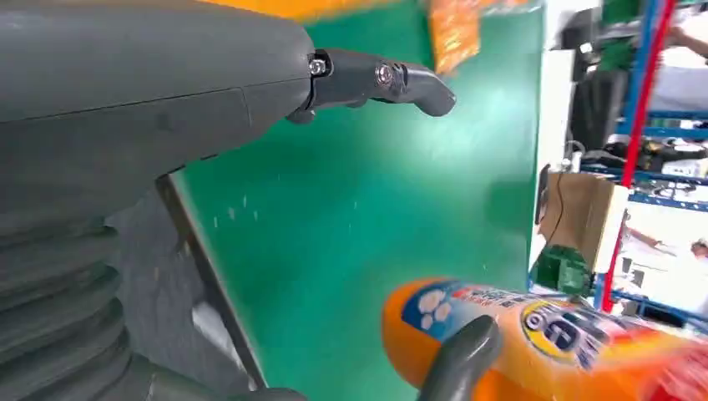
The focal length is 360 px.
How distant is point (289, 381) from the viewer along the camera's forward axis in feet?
1.20

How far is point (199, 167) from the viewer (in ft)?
0.82

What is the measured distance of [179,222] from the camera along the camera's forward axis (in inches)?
10.29
